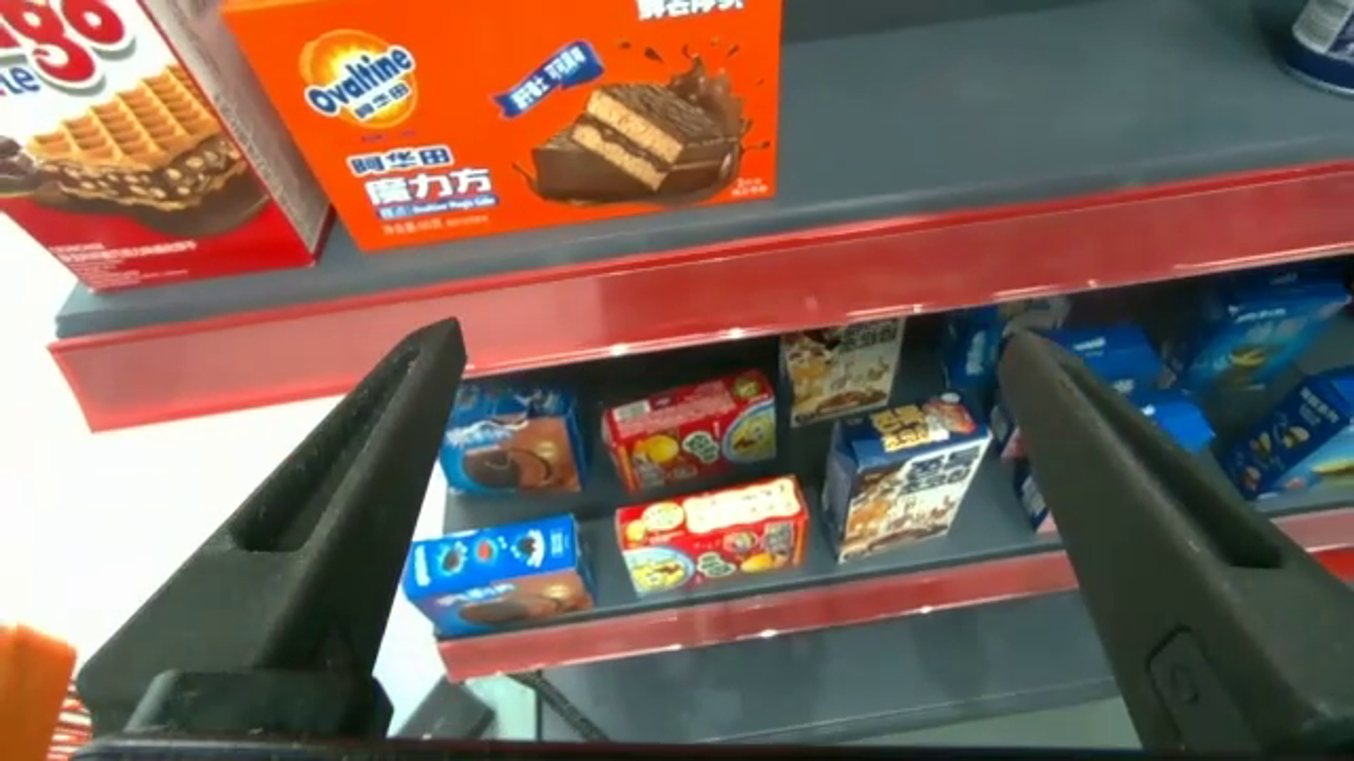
what length is the red box @ <692, 430>
(in cm) Answer in JSON. Answer: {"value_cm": 13.6}
What's the depth of the blue can in this frame? (in cm) Answer in JSON. Answer: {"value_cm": 27.4}
how far away is the red box @ <692, 430> from the blue can @ <1319, 53>
(in cm) Answer in JSON. Answer: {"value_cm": 41.1}
Of the orange box @ <491, 117> and the red box @ <692, 430>, which is a longer way from the camera? Answer in JSON. Answer: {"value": "red box"}
